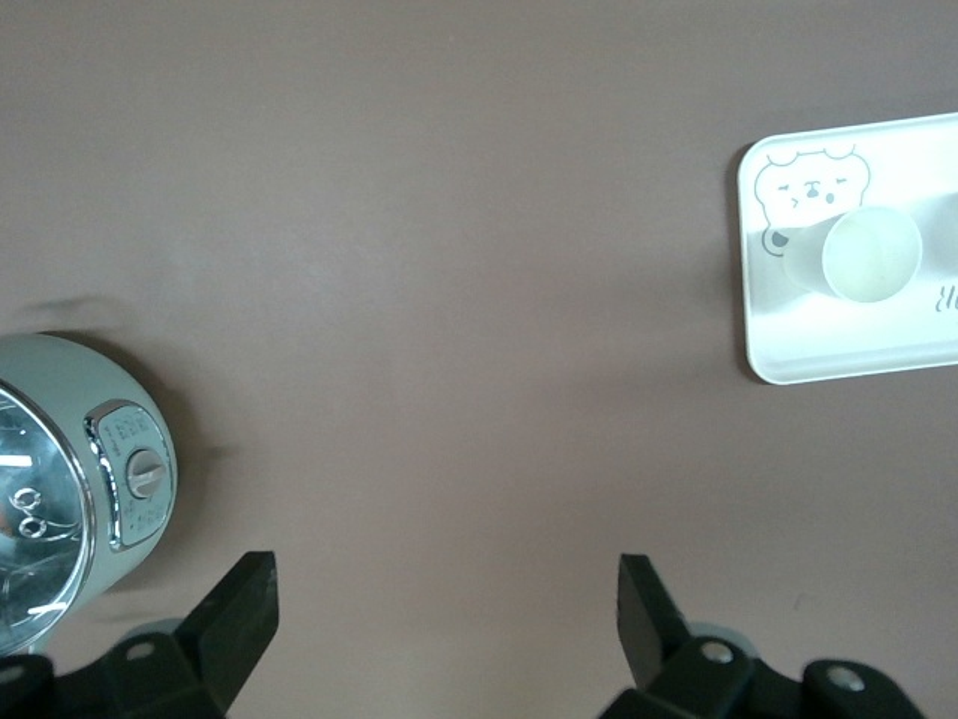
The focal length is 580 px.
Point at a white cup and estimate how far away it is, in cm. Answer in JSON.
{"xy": [859, 255], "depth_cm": 45.1}
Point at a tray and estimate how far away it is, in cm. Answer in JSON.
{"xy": [803, 179], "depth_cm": 51.2}
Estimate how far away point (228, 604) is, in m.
0.123
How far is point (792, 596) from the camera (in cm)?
57.6
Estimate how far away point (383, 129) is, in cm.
51.3
